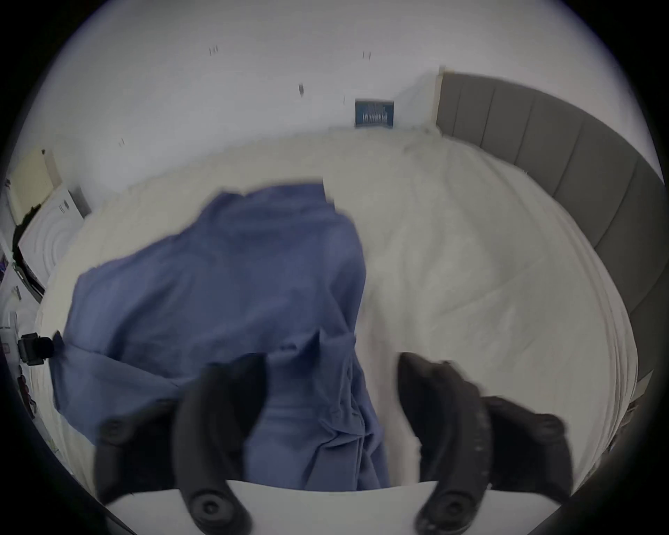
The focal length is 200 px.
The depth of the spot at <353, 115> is 69 centimeters.
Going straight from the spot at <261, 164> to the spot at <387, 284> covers 40 centimeters.
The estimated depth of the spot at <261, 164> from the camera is 40 centimeters.
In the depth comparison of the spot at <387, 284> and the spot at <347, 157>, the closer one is the spot at <387, 284>.
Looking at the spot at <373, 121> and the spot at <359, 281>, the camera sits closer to the spot at <359, 281>.
